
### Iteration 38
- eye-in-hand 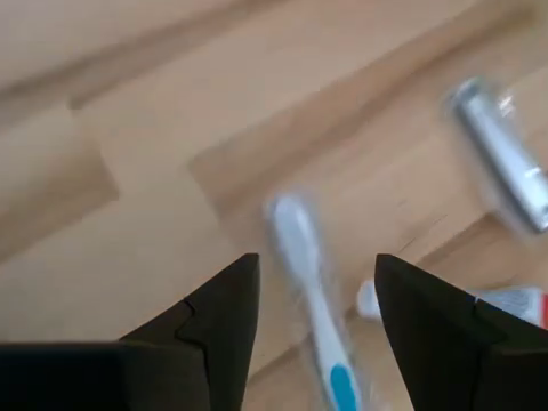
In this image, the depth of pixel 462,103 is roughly 18.3 centimeters.
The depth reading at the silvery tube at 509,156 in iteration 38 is 17.3 centimeters.

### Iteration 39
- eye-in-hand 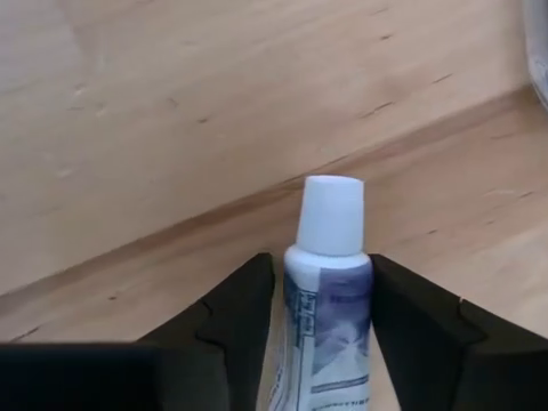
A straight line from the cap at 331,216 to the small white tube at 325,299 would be 2.0 centimeters long.
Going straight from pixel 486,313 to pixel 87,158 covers 9.8 centimeters.
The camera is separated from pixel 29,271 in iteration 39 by 10.1 centimeters.
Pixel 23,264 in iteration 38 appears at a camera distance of 14.7 centimeters.

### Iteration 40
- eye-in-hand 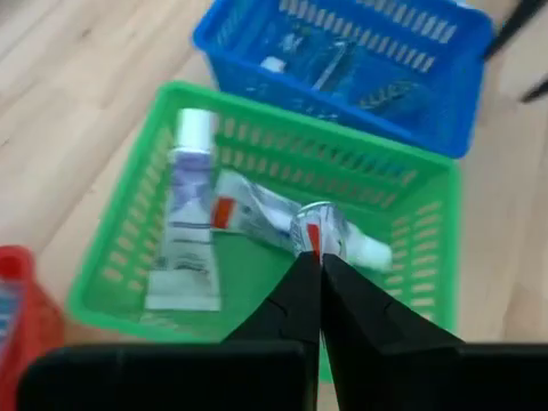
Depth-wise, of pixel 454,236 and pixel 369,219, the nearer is pixel 454,236.

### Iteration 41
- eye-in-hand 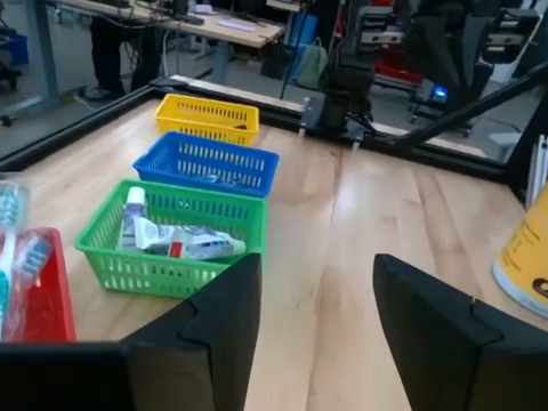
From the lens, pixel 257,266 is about 9.9 centimeters away.
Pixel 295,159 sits 62.7 centimeters from the camera.
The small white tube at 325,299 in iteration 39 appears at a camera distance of 9.0 centimeters.
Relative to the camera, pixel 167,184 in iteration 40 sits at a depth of 17.9 centimeters.
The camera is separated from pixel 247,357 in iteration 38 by 9.0 centimeters.
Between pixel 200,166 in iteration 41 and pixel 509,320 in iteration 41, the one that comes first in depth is pixel 509,320 in iteration 41.
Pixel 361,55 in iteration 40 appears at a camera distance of 26.5 centimeters.
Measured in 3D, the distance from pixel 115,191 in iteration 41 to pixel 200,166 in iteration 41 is 16.2 centimeters.
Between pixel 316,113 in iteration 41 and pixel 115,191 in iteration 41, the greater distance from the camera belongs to pixel 316,113 in iteration 41.
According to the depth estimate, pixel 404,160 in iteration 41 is 70.7 centimeters from the camera.
